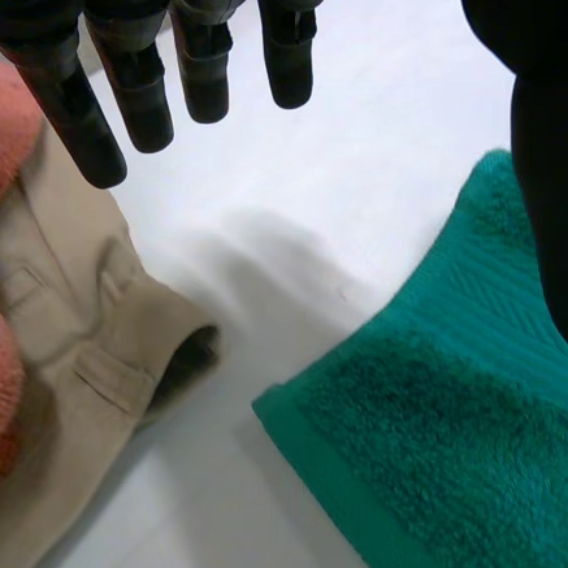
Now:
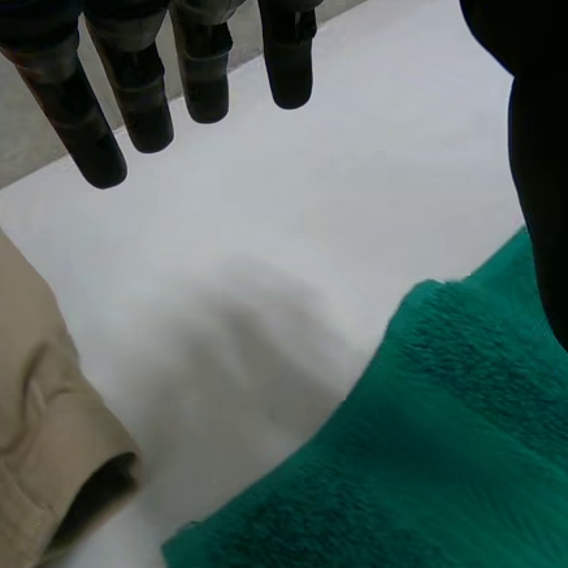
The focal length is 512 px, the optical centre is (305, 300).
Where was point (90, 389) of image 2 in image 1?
[157, 282]
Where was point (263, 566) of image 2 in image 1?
[352, 410]
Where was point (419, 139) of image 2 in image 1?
[461, 35]
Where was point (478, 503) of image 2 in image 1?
[556, 345]
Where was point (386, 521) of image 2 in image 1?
[468, 366]
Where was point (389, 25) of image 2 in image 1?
out of view
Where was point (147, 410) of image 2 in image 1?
[216, 296]
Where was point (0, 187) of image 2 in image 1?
hidden
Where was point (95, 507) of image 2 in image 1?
[181, 378]
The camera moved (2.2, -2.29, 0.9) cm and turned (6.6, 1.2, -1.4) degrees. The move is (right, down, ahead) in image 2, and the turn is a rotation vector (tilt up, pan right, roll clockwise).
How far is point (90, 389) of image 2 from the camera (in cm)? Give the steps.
Same point in image 1: (157, 282)
Lens distortion: small
Corrected for the turn = (157, 282) rotated by (-6.6, -1.2, 1.4) degrees = (145, 337)
Disparity in x = 145 - 90 = 55 px
Pixels from centre = 145 - 305 = -160 px
Depth = (focal length × move right - pixels from centre × move ahead) / disparity = (512 × 2.2 - (-160) × 0.9) / 55 = (1126.4 - (-144)) / 55 = 1270.4 / 55 = 23.1 cm
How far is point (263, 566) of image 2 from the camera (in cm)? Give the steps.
Same point in image 1: (352, 410)
Lens distortion: small
Corrected for the turn = (352, 410) rotated by (-6.6, -1.2, 1.4) degrees = (339, 474)
Disparity in y = 474 - 566 = -92 px
Pixels from centre = 474 - 300 = 174 px
Depth = (focal length × move down - pixels from centre × move ahead) / disparity = (512 × (-2.29) - 174 × 0.9) / (-92) = (-1172.48 - 156.6) / (-92) = -1329.08 / (-92) = 14.4 cm
